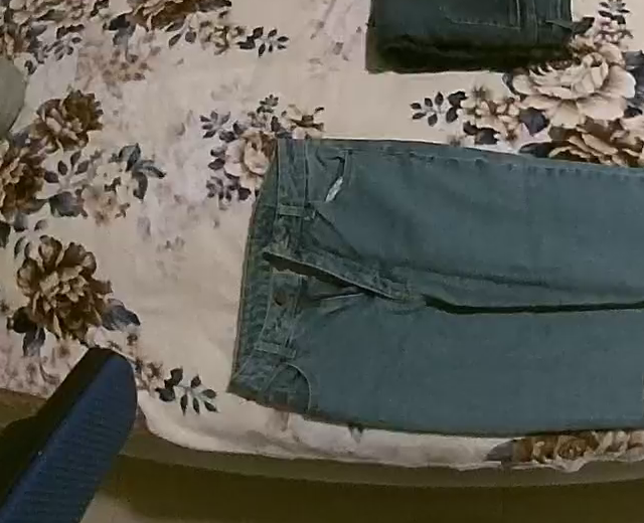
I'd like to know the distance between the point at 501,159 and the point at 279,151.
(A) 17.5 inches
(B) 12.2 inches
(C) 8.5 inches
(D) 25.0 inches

(B)

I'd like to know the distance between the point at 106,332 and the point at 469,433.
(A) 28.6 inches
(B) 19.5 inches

(B)

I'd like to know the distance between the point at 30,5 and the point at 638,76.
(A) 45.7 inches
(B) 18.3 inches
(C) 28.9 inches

(A)

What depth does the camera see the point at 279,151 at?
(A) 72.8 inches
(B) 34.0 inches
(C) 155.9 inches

(B)

